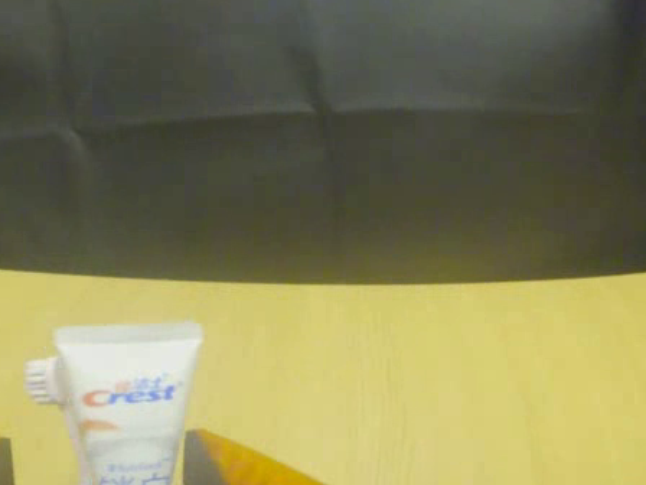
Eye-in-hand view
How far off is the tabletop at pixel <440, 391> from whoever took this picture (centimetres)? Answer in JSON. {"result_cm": 39.1}
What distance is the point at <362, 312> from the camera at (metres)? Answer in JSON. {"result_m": 0.494}
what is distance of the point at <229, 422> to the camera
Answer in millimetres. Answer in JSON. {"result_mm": 344}
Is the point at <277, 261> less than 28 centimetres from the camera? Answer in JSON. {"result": false}
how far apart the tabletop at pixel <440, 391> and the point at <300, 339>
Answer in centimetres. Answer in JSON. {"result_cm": 15.0}
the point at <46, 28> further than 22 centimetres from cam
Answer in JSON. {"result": true}
